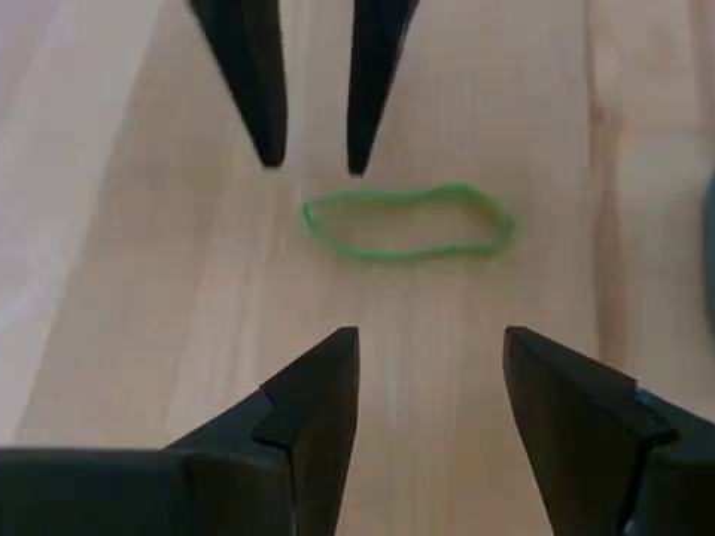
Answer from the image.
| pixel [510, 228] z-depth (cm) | 17.3 |
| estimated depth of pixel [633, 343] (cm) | 15.7 |
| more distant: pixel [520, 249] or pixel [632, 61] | pixel [632, 61] |
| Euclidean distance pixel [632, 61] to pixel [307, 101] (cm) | 13.8 |
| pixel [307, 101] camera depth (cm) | 19.7 |
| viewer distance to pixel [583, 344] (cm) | 15.8 |
